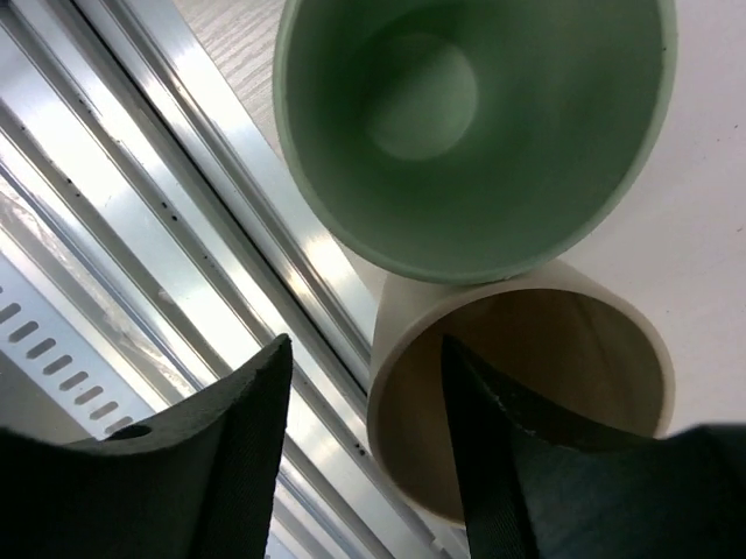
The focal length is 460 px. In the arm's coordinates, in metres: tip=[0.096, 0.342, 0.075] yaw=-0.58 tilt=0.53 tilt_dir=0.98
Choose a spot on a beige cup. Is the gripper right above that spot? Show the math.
Beige cup: pixel (548, 326)
Going straight down, the gripper lands at: (364, 344)
Offset right in the image ≈ 0.070 m
Offset up in the image ≈ -0.004 m
Image right, in the arm's axes = (cos(yaw), sin(yaw)) = (cos(-0.58), sin(-0.58)) = (0.836, -0.548)
Image up, in the arm's axes = (-sin(yaw), cos(yaw)) = (0.548, 0.836)
Move = offset right × image right + offset up × image up = 0.070 × (0.836, -0.548) + (-0.004) × (0.548, 0.836) = (0.056, -0.042) m
New position = tip + move = (0.096, 0.342) + (0.056, -0.042) = (0.152, 0.300) m
Distance to move = √(0.056² + (-0.042)²) = 0.070 m
Lined up (within 0.02 m)? 0.070 ≥ 0.02, so no
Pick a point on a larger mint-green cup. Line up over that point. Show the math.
Larger mint-green cup: pixel (462, 136)
Going straight down, the gripper lands at: (364, 344)
Offset right in the image ≈ 0.040 m
Offset up in the image ≈ 0.063 m
Image right, in the arm's axes = (cos(yaw), sin(yaw)) = (cos(-0.58), sin(-0.58)) = (0.836, -0.548)
Image up, in the arm's axes = (-sin(yaw), cos(yaw)) = (0.548, 0.836)
Move = offset right × image right + offset up × image up = 0.040 × (0.836, -0.548) + 0.063 × (0.548, 0.836) = (0.068, 0.031) m
New position = tip + move = (0.096, 0.342) + (0.068, 0.031) = (0.164, 0.373) m
Distance to move = √(0.068² + 0.031²) = 0.075 m
Lined up before the move (within 0.02 m)? 0.075 ≥ 0.02, so no
